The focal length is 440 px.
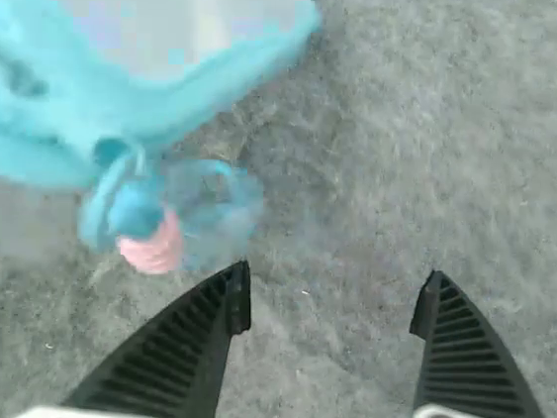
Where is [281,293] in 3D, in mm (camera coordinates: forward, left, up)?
(218, -1, -41)

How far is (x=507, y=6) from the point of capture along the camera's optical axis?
251mm

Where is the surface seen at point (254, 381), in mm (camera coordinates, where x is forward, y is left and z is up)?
(211, 11, -81)

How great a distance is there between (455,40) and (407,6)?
3.3 cm

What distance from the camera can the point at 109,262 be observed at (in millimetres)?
217

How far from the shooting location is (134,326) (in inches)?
8.39

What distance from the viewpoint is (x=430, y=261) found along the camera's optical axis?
22.5cm

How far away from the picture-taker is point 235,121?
0.231 meters

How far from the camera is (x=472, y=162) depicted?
0.769ft

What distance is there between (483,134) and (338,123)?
0.078m

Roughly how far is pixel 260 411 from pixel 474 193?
0.500ft

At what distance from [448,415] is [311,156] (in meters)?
0.169

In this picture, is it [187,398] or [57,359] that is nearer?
[187,398]

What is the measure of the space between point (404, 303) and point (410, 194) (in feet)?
0.182

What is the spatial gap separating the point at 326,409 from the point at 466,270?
97 millimetres

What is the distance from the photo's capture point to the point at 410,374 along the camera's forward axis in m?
0.215

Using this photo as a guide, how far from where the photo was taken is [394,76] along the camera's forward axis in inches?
9.45

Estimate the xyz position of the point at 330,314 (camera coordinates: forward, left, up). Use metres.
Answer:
(0.218, -0.026, -0.052)

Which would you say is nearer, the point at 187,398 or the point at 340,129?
the point at 187,398

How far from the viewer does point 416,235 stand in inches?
8.91
